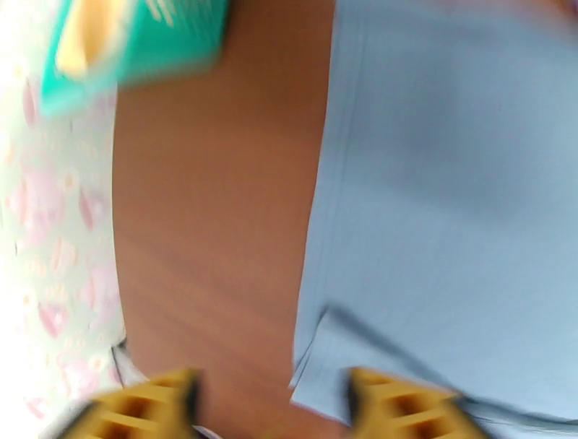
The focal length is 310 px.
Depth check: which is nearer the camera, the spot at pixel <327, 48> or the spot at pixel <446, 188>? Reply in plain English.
the spot at pixel <446, 188>

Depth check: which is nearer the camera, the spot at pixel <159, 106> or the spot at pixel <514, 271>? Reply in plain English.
the spot at pixel <514, 271>

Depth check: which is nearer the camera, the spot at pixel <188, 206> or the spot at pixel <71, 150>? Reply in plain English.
the spot at pixel <188, 206>

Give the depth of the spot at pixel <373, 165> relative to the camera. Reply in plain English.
Close to 16.8 cm.

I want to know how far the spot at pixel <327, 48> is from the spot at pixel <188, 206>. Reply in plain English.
About 17.3 cm apart.

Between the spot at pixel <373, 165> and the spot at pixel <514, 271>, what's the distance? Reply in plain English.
It's about 10.5 cm.

